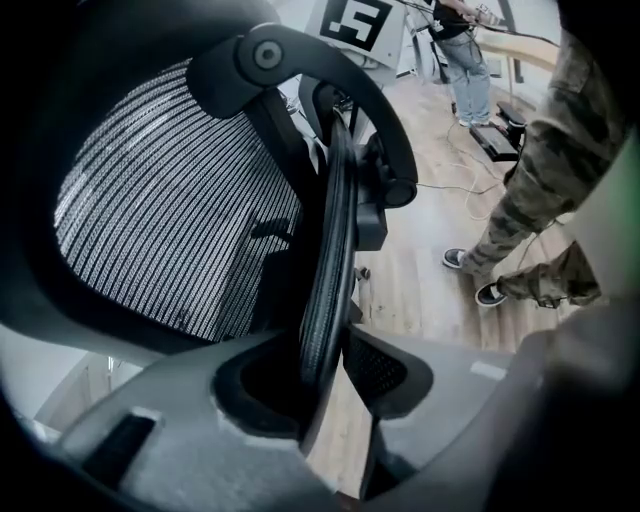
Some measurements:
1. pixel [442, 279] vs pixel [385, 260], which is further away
That would be pixel [385, 260].
